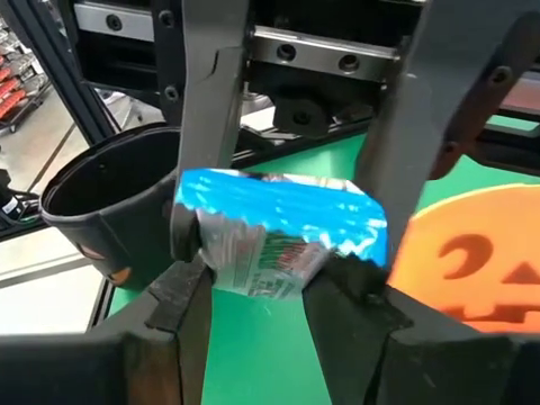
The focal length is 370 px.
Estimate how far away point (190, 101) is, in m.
0.10
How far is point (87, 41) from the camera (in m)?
0.13
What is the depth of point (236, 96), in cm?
9.6
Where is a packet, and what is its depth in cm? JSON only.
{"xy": [281, 219], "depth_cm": 7.3}
